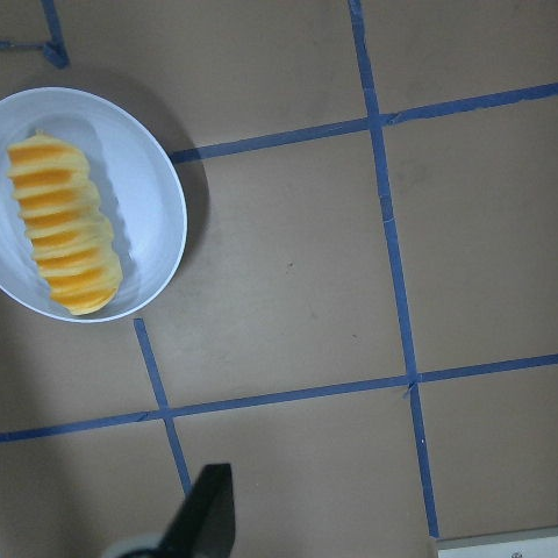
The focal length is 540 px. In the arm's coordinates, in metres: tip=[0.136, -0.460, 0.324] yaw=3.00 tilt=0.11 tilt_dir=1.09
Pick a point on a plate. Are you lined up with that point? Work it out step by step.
Plate: pixel (143, 202)
Where the gripper would land: (381, 262)
Error right in the image ≈ -0.207 m
Error up in the image ≈ 0.058 m
Image right, in the arm's axes = (cos(yaw), sin(yaw)) = (cos(3.00), sin(3.00)) = (-0.990, 0.141)
Image up, in the arm's axes = (-sin(yaw), cos(yaw)) = (-0.141, -0.990)
Move = error right * image right + error up * image up = -0.207 * (-0.990, 0.141) + 0.058 * (-0.141, -0.990) = (0.197, -0.087) m
Target = tip + move = (0.136, -0.460) + (0.197, -0.087) = (0.333, -0.547) m
Distance to move = sqrt(0.197^2 + (-0.087)^2) = 0.215 m
Lined up (within 0.02 m)? 0.215 >= 0.02, so no
